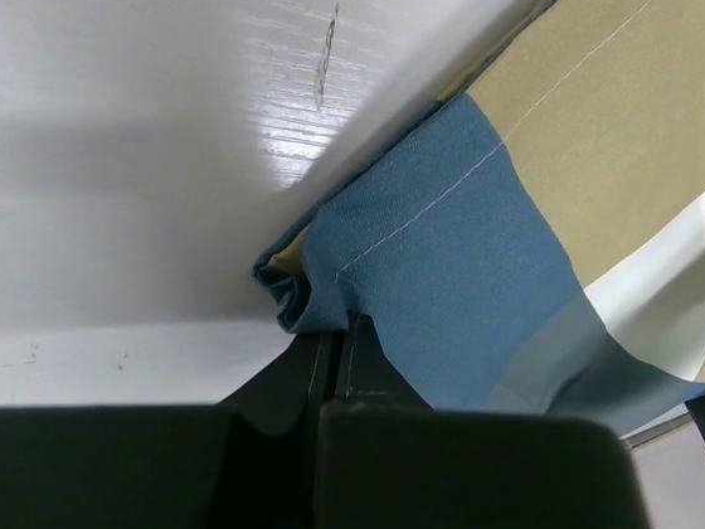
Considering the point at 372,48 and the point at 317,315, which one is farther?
the point at 317,315

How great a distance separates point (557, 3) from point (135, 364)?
0.129 meters

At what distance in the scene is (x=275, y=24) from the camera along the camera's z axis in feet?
0.272

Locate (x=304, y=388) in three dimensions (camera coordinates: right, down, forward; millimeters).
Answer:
(-9, 22, 88)

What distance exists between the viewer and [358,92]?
98 mm

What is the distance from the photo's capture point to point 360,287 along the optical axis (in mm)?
138

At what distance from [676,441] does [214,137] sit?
94.3 cm

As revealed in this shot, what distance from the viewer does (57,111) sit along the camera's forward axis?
7.8cm

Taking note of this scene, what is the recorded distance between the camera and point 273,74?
8.9cm

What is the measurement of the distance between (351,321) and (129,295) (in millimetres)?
55

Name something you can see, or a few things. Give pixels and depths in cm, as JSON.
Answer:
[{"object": "striped placemat", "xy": [560, 150], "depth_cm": 13.6}]

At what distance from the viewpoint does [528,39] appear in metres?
0.107

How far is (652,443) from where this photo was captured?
2.429 feet

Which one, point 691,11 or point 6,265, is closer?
point 6,265

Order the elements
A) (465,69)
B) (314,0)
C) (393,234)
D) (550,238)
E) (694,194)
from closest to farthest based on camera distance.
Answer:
1. (314,0)
2. (465,69)
3. (393,234)
4. (550,238)
5. (694,194)

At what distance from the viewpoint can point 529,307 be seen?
186mm

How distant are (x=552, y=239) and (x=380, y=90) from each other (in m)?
0.091

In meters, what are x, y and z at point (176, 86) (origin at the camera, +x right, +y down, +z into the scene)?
(-0.029, -0.030, 0.083)
